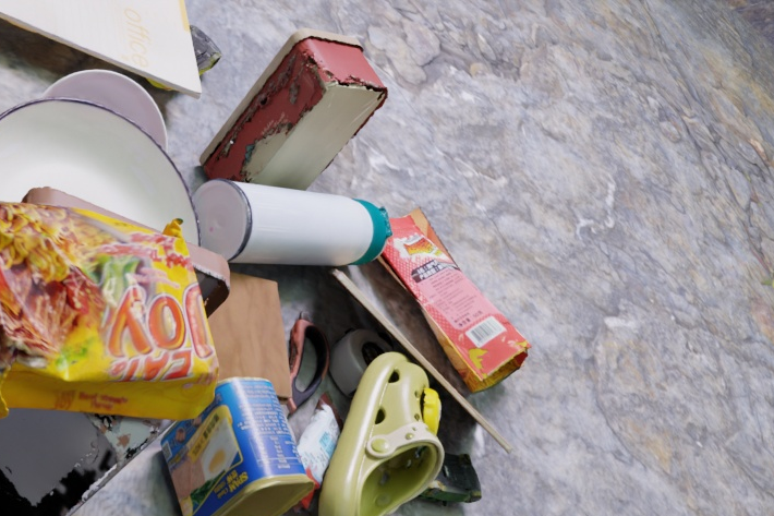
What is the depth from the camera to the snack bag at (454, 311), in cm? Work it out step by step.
Edge pixels: (390, 220), (507, 377)
Physical span across the view: about 19.7 cm
Apparent span = sqrt((507 - 390)^2 + (377 - 220)^2) = 196 px
Focal length: about 1000 px
Depth = focal length * physical span / apparent span = 1000 * 19.7 / 196 = 100.5 cm
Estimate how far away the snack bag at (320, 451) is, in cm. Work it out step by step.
Edge pixels: (334, 408), (296, 508)
Physical span across the view: about 8.3 cm
Apparent span = sqrt((334 - 296)^2 + (508 - 408)^2) = 107 px
Depth = focal length * physical span / apparent span = 1000 * 8.3 / 107 = 77.6 cm
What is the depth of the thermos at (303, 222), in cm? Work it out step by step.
Edge pixels: (194, 208), (390, 234)
Physical span across the view: about 17.4 cm
Apparent span = sqrt((390 - 194)^2 + (234 - 208)^2) = 198 px
Depth = focal length * physical span / apparent span = 1000 * 17.4 / 198 = 87.9 cm
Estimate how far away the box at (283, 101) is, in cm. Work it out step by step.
Edge pixels: (351, 39), (241, 182)
Physical span across the view: about 15.8 cm
Apparent span = sqrt((351 - 241)^2 + (182 - 39)^2) = 180 px
Depth = focal length * physical span / apparent span = 1000 * 15.8 / 180 = 87.8 cm
